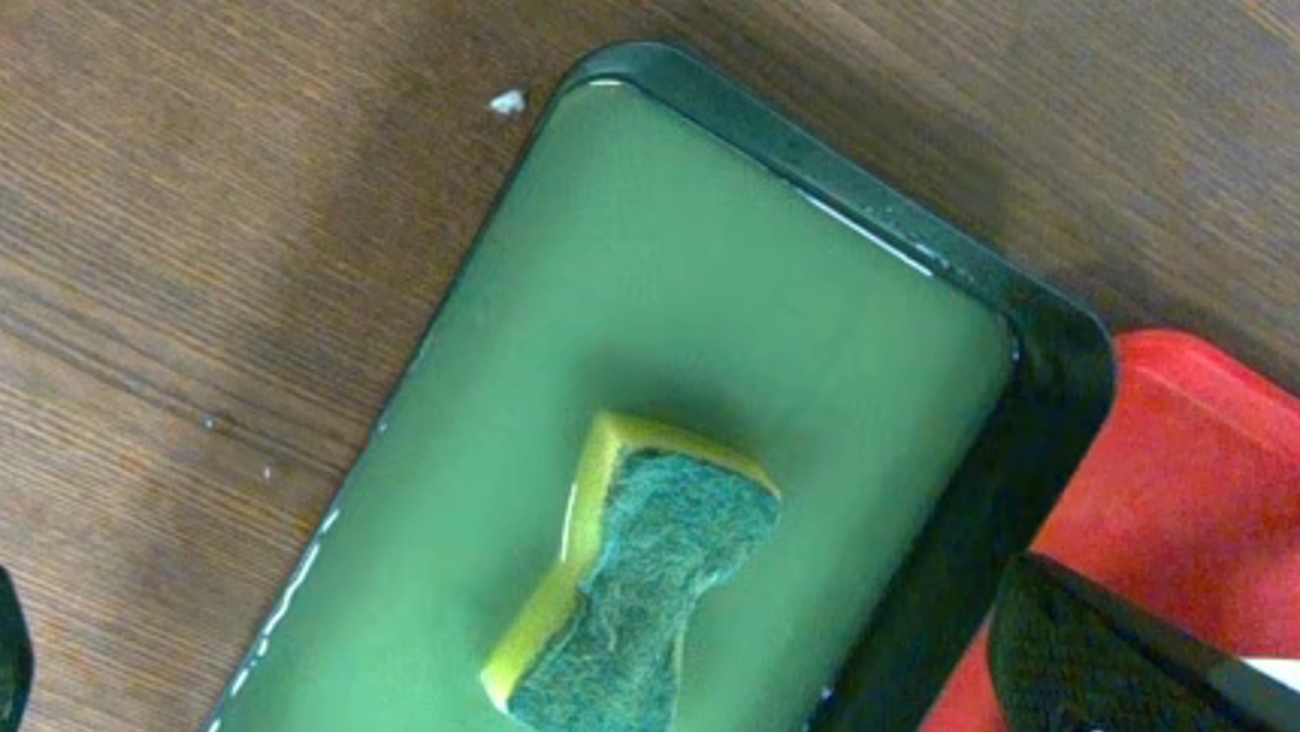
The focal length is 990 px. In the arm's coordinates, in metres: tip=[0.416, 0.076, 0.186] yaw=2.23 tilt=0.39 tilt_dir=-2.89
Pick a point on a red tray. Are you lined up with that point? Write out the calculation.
Red tray: pixel (1244, 518)
Where the gripper would land: (405, 315)
Offset right in the image ≈ 0.294 m
Offset up in the image ≈ -0.076 m
Image right, in the arm's axes = (cos(yaw), sin(yaw)) = (cos(2.23), sin(2.23)) = (-0.612, 0.790)
Image up, in the arm's axes = (-sin(yaw), cos(yaw)) = (-0.790, -0.612)
Move = offset right * image right + offset up * image up = 0.294 * (-0.612, 0.790) + (-0.076) * (-0.790, -0.612) = (-0.120, 0.279) m
Goal = tip + move = (0.416, 0.076) + (-0.120, 0.279) = (0.296, 0.355) m
Distance to move = sqrt((-0.120)^2 + 0.279^2) = 0.304 m
Lined up (within 0.02 m)? 0.304 >= 0.02, so no
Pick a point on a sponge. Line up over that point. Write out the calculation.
Sponge: pixel (672, 503)
Where the gripper would land: (405, 315)
Offset right in the image ≈ 0.075 m
Offset up in the image ≈ -0.050 m
Image right, in the arm's axes = (cos(yaw), sin(yaw)) = (cos(2.23), sin(2.23)) = (-0.612, 0.790)
Image up, in the arm's axes = (-sin(yaw), cos(yaw)) = (-0.790, -0.612)
Move = offset right * image right + offset up * image up = 0.075 * (-0.612, 0.790) + (-0.050) * (-0.790, -0.612) = (-0.006, 0.090) m
Goal = tip + move = (0.416, 0.076) + (-0.006, 0.090) = (0.410, 0.166) m
Distance to move = sqrt((-0.006)^2 + 0.090^2) = 0.090 m
Lined up before moving (within 0.02 m)? 0.090 >= 0.02, so no
